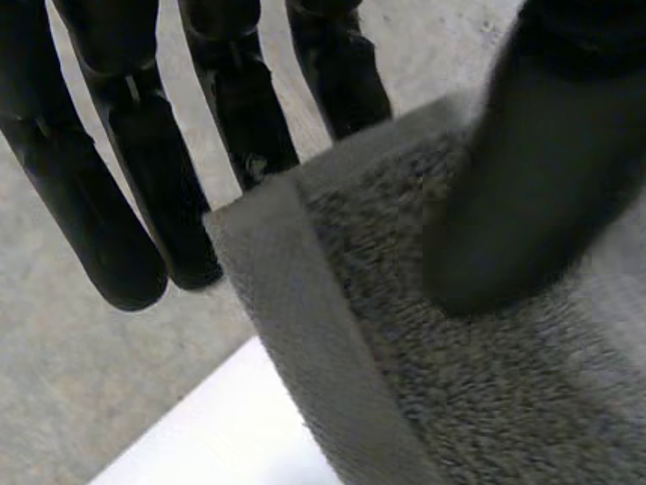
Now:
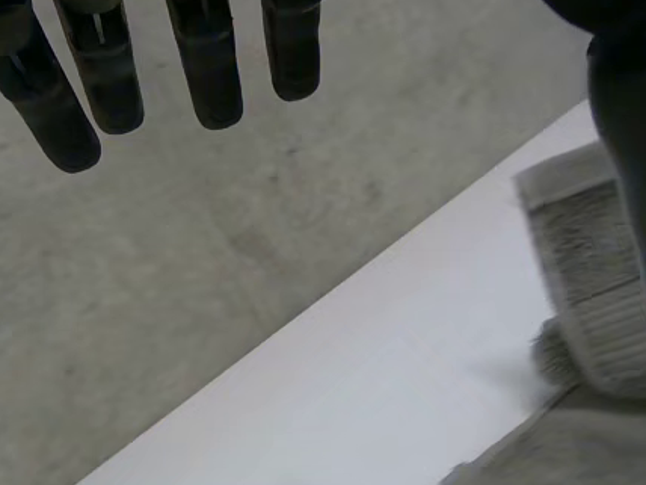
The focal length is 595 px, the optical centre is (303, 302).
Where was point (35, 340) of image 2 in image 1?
[71, 250]
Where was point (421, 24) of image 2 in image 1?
out of view
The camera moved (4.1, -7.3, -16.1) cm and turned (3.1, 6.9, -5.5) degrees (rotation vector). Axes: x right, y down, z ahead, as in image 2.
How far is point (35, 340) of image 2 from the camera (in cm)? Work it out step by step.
In image 1: (71, 250)
Lens distortion: small
With the camera's turn undone = (71, 250) rotated by (-3.1, -6.9, 5.5) degrees = (-10, 254)
Parallax in y = 254 − 340 = -86 px
Pixels from centre = 254 − 302 = -48 px
Depth = (focal length × move down − pixels from centre × move ahead) ÷ parallax = (595 × (-7.3) − (-48) × (-16.1)) ÷ (-86) = (-4343.5 − 772.8) ÷ (-86) = -5116.3 ÷ (-86) = 59.5 cm
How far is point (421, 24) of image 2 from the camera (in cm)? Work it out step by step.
In image 1: out of view, so can't triangulate
Estimated depth ≈ 78.7 cm
